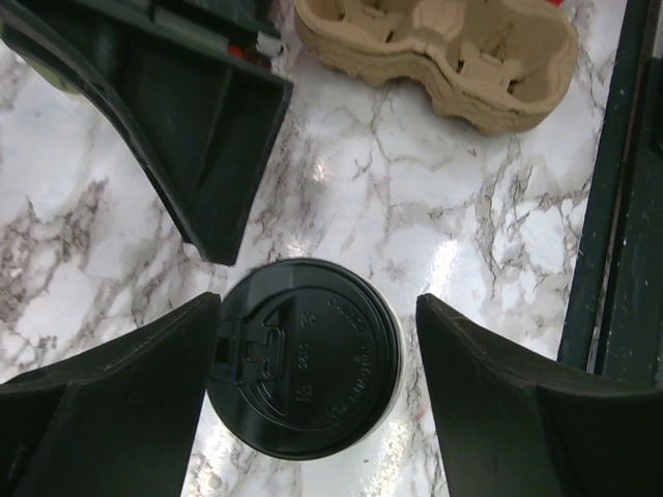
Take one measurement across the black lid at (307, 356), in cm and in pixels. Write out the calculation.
True size ≈ 8.5 cm
Endpoints: (290, 459), (323, 261)
Apparent size = √((323 − 290)² + (459 − 261)²) = 201 px
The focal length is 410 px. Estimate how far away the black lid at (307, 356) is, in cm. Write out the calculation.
Distance from the camera = focal length × true size ÷ apparent size = 410 × 8.5 ÷ 201 = 17.3 cm
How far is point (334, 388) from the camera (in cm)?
17.1
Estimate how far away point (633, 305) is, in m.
0.328
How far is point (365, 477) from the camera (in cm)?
27.6
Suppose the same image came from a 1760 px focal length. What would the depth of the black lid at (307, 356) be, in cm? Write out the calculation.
Distance from the camera = focal length × true size ÷ apparent size = 1760 × 8.5 ÷ 201 = 74.4 cm
